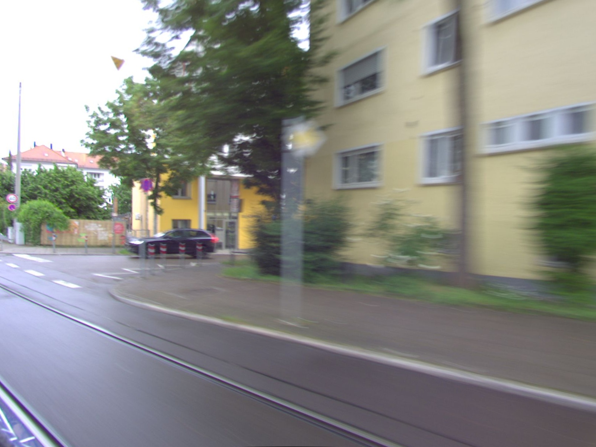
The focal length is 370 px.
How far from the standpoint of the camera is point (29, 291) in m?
9.06

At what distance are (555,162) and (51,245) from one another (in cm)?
2572

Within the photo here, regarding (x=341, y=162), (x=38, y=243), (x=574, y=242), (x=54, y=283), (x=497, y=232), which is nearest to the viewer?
(x=574, y=242)

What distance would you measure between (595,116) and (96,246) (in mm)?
25630

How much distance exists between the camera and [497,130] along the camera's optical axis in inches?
333

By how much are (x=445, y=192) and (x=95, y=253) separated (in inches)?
816

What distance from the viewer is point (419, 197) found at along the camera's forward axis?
1021 centimetres

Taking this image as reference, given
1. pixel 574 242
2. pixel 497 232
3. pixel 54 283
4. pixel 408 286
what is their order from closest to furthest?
pixel 574 242
pixel 408 286
pixel 497 232
pixel 54 283

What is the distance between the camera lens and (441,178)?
9.75 metres

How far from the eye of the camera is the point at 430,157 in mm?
10128

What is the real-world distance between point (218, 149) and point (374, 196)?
6.70m

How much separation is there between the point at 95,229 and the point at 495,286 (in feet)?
78.6

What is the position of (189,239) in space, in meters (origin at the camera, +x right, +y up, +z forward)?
(-5.96, -0.84, 20.36)

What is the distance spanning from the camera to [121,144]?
21.4 m

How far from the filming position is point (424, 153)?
10109 millimetres

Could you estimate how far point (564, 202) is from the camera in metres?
5.81

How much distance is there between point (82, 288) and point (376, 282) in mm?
7942

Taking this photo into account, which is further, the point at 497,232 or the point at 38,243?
the point at 38,243

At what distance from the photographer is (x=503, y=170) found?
827 cm

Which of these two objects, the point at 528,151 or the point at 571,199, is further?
the point at 528,151

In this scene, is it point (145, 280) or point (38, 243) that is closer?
point (145, 280)

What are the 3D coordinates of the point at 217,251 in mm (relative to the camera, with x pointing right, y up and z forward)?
(-4553, -1544, 21051)

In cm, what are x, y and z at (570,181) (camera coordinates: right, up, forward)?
(428, 64, 591)
